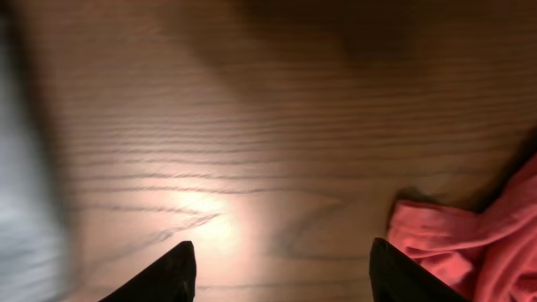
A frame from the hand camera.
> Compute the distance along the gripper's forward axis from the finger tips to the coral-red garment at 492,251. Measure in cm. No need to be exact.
About 9 centimetres
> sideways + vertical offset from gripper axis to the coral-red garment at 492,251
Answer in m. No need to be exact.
Right: 0.16 metres; down: 0.08 metres
